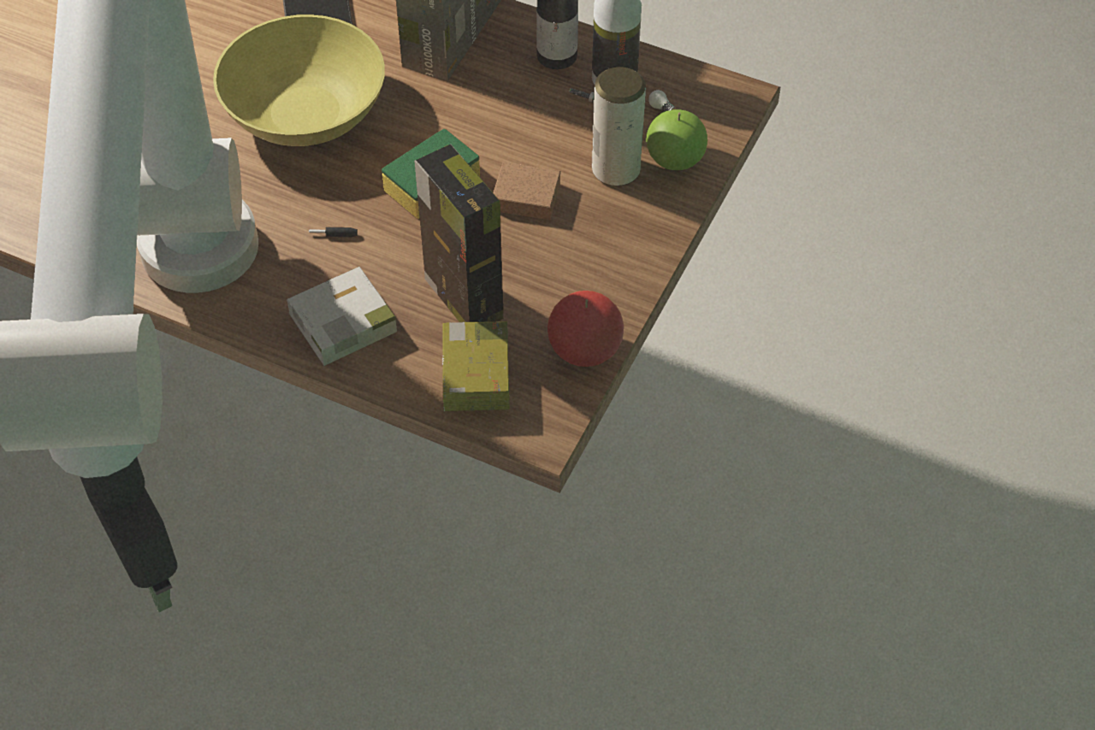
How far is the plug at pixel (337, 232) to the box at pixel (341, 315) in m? 0.13m
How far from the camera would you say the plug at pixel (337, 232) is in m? 1.82m
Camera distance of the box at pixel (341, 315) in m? 1.73m
